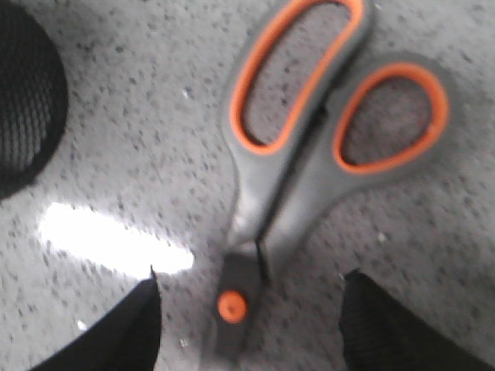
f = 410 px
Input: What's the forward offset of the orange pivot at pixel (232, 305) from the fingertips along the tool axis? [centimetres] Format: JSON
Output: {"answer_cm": 2.5}
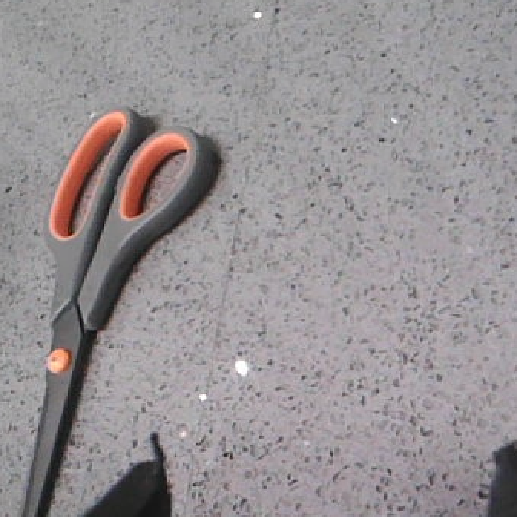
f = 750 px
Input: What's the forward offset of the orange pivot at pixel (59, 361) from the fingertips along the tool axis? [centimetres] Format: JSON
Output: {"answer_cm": 17.4}
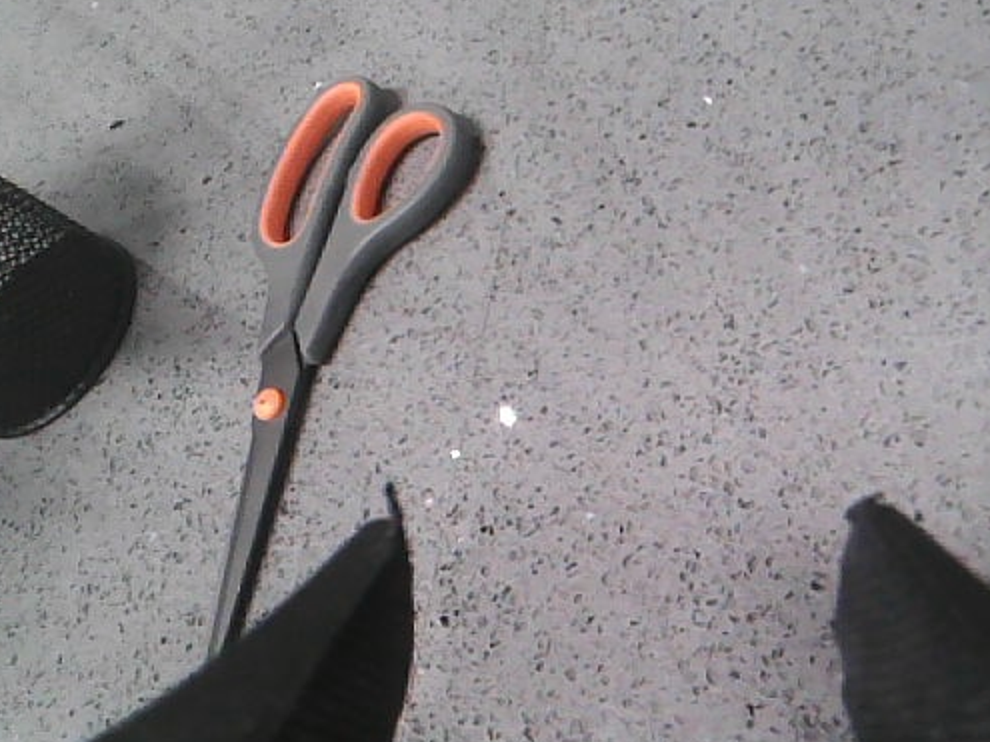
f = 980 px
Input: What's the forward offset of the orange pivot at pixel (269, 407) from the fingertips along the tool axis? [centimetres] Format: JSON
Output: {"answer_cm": 17.2}
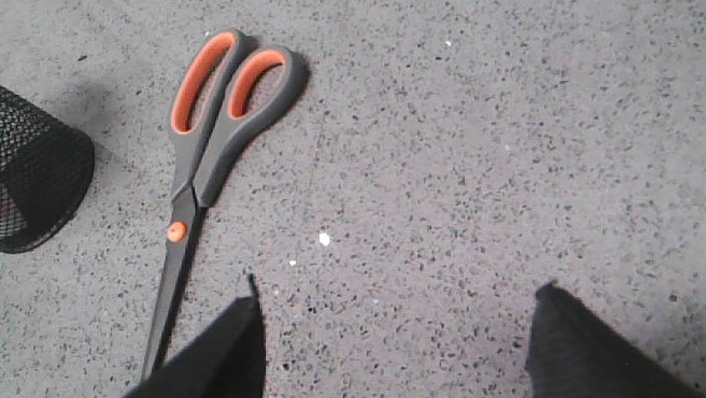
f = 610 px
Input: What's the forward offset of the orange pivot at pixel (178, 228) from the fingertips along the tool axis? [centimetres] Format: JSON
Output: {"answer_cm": 17.4}
